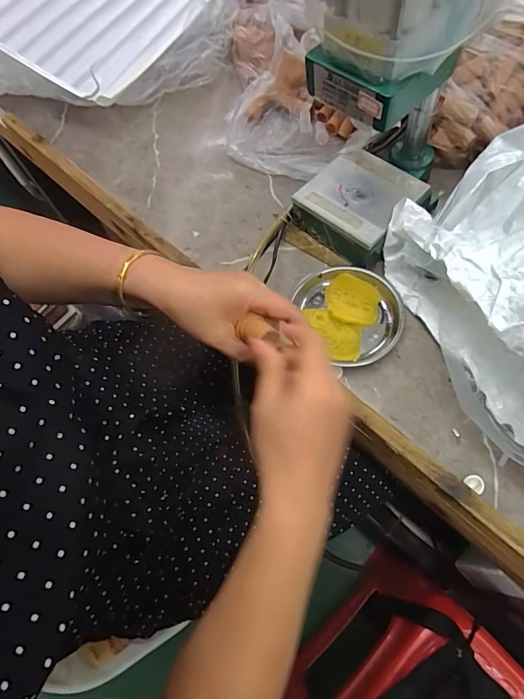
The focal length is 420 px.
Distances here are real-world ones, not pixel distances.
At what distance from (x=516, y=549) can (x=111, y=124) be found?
2.585ft

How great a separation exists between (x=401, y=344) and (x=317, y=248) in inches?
6.61

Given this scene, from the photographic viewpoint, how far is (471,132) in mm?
514

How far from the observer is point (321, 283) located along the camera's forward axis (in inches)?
19.63

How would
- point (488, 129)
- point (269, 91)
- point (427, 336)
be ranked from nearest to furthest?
point (427, 336) → point (488, 129) → point (269, 91)

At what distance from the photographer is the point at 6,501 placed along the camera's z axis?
0.705 ft

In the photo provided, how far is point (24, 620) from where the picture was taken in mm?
193

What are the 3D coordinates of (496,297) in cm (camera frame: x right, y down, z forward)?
(21.0, -4.6, 35.4)

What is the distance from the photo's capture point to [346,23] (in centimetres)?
33.5

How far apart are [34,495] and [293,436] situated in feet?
0.477

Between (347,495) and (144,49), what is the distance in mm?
731

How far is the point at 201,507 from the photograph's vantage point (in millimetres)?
449

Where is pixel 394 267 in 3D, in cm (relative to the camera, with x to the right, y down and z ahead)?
(16.5, -10.0, 49.8)

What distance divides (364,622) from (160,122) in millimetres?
1076

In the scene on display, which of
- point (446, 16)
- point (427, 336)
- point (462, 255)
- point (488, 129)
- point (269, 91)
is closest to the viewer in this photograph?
point (446, 16)

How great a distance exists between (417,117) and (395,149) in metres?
0.058

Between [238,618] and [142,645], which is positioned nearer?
[238,618]

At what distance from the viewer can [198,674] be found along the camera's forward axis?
27.3 cm

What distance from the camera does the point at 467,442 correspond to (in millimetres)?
403

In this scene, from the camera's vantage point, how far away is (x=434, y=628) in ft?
1.583

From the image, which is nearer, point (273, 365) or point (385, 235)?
point (273, 365)

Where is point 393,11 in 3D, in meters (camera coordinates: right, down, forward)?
(0.098, -0.248, 0.302)

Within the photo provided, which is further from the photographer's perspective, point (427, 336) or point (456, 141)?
point (456, 141)
